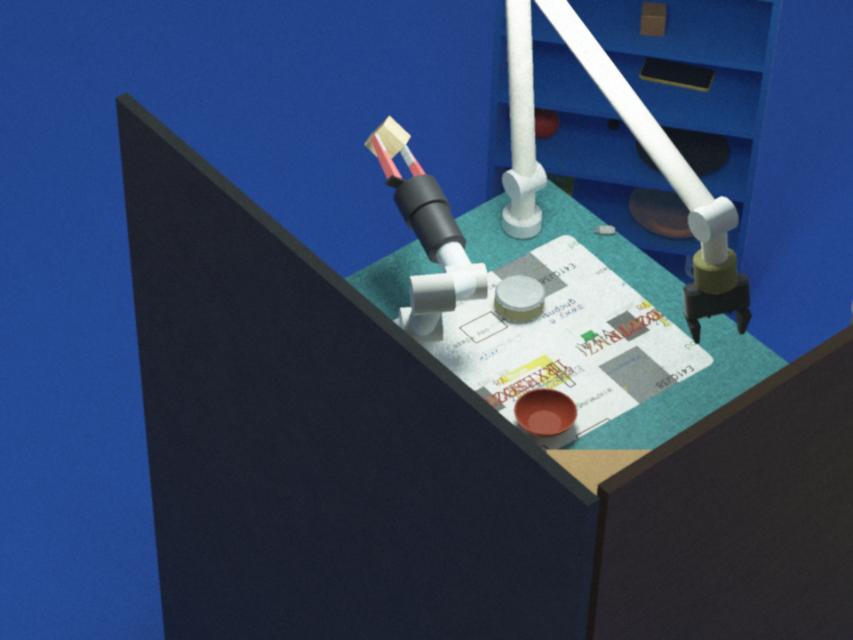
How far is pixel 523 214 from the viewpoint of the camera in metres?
4.123

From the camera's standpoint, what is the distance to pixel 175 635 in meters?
4.282

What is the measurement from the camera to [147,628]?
4.715 meters

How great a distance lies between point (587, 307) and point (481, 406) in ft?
3.347

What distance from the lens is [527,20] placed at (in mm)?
3885

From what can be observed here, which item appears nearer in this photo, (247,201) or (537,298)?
(247,201)

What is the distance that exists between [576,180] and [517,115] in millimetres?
1449

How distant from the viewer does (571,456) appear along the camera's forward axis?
3.714 metres

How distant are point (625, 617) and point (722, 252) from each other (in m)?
0.736

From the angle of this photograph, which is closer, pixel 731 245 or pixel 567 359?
pixel 567 359

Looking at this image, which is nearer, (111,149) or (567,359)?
(567,359)

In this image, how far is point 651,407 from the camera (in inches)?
151.92

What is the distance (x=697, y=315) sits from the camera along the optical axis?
3.730 meters

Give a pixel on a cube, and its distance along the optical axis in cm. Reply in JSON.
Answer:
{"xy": [389, 137], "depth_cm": 399.8}

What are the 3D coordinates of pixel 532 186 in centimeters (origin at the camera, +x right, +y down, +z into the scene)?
(18.1, -22.8, 407.6)

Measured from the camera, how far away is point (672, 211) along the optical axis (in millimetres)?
5351

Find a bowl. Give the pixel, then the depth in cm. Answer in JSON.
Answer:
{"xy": [545, 412], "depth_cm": 384.1}

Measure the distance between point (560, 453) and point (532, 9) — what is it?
1.550 m

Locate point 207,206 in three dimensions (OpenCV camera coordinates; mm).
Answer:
(-311, -161, 3389)
